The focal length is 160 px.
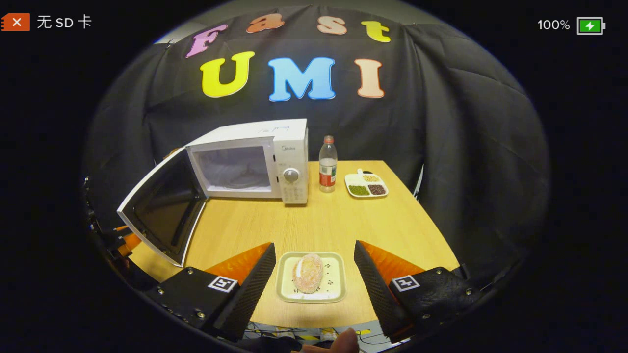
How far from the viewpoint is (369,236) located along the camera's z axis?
0.38 meters

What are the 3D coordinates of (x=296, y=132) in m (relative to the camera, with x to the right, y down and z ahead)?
(-0.054, -0.159, 0.437)

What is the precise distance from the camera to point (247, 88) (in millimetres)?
623

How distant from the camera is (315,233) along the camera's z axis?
1.296 feet

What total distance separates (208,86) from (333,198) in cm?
92.1

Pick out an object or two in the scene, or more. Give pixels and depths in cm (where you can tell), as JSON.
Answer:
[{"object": "water bottle", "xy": [328, 164]}, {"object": "bread roll", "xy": [308, 272], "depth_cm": 26.0}, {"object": "tray", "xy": [284, 280], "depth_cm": 26.9}, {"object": "microwave door", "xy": [161, 211]}, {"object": "table", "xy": [323, 221], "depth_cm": 43.3}]

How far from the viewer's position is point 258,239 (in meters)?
0.37

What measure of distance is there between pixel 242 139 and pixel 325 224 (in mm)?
355

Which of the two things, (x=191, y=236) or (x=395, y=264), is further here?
(x=191, y=236)

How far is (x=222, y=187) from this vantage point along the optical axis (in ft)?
1.62

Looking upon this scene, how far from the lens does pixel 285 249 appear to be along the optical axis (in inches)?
13.54

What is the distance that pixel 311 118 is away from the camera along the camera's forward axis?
29.38 inches

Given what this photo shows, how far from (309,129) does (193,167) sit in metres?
0.58

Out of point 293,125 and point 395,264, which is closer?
point 395,264

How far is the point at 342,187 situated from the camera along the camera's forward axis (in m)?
0.59

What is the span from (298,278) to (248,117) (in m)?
0.81

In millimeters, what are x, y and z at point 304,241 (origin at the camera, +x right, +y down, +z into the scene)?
(-25, 176, 370)

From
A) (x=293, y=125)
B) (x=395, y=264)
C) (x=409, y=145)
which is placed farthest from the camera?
(x=409, y=145)
